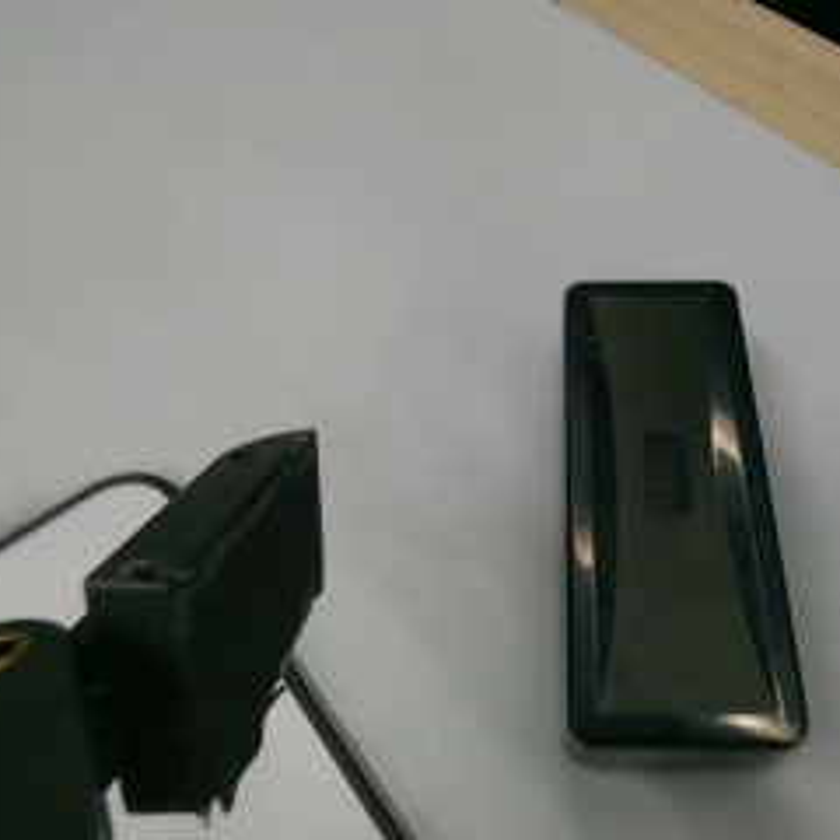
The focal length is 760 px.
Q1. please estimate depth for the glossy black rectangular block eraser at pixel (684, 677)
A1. 0.159 metres

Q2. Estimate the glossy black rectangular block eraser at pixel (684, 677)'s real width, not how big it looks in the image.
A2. 0.047 metres

